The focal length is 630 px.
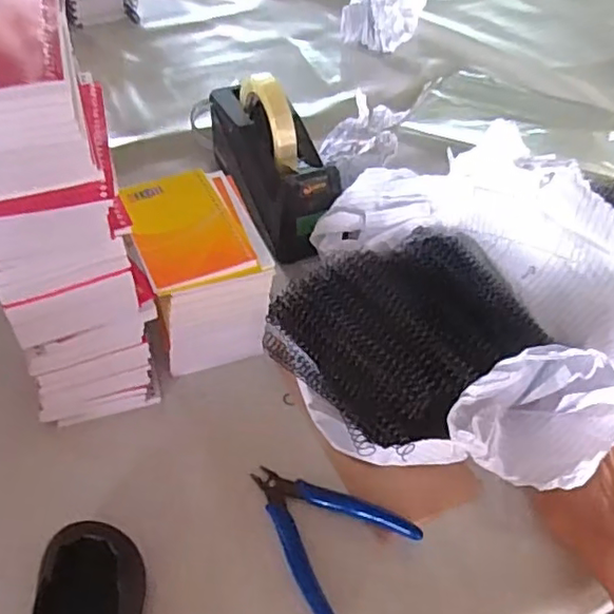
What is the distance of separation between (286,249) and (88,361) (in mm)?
217

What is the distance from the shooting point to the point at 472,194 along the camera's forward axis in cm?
55.4

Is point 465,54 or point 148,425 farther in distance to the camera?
point 465,54

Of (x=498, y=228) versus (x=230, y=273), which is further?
(x=498, y=228)

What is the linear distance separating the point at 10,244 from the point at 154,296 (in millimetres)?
118

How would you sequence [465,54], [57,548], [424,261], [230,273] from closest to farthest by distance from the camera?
1. [57,548]
2. [230,273]
3. [424,261]
4. [465,54]

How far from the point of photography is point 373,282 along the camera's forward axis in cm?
51.0

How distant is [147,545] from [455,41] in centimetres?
78.6

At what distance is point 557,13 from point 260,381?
33.31 inches

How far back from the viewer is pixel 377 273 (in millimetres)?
518

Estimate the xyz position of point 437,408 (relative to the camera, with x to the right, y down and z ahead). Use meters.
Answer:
(0.091, 0.071, 0.441)

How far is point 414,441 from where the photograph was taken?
432mm

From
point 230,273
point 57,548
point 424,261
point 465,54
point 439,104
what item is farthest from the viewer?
point 465,54

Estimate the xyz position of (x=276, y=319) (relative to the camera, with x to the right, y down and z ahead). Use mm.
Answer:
(-25, 10, 518)

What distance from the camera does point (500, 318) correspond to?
51.7 cm

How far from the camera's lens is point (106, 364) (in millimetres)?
472

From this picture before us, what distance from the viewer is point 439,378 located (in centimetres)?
45.5

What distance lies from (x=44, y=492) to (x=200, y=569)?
0.456ft

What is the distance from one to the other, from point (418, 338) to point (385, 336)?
2.5cm

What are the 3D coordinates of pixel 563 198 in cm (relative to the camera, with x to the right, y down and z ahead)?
(20.3, -8.5, 49.8)

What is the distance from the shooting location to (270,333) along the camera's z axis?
52.6cm

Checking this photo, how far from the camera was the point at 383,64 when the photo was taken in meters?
0.881

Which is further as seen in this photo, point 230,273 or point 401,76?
point 401,76
